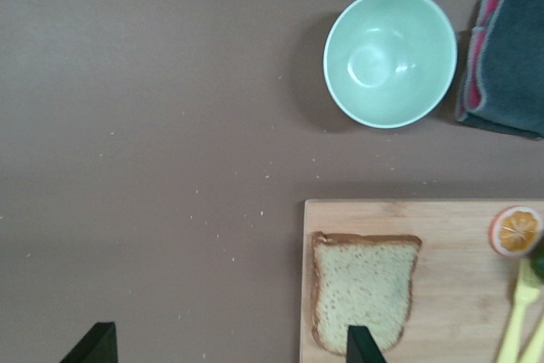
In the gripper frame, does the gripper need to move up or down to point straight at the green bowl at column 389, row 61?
up
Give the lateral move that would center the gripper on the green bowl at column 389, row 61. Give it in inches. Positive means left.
-5.4
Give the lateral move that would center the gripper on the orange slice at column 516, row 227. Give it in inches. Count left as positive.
-11.4
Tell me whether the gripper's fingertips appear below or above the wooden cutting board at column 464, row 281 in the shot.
below
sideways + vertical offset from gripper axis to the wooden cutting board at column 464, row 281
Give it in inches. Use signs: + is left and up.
-9.6, -3.0
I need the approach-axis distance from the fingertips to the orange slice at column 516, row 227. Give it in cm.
25.9
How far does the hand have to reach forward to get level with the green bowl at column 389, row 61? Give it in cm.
24.1
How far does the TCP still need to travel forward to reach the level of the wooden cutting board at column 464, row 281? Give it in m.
0.271
